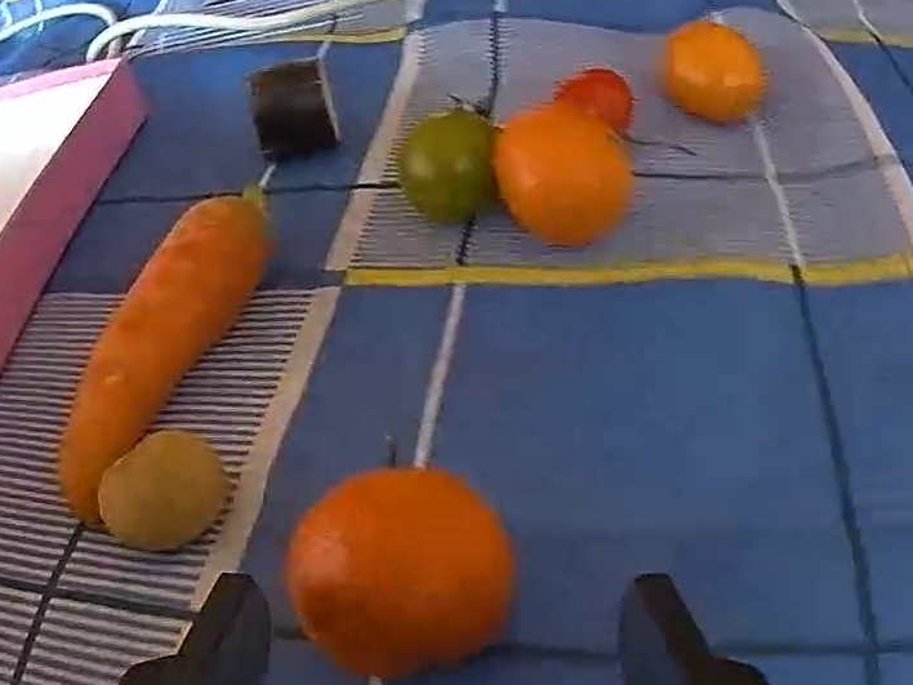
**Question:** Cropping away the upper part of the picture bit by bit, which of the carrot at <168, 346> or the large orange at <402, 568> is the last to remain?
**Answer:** The large orange.

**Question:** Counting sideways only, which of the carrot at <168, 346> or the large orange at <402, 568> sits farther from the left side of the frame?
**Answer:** The large orange.

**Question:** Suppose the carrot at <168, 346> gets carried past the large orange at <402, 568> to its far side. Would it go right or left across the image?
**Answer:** Right.

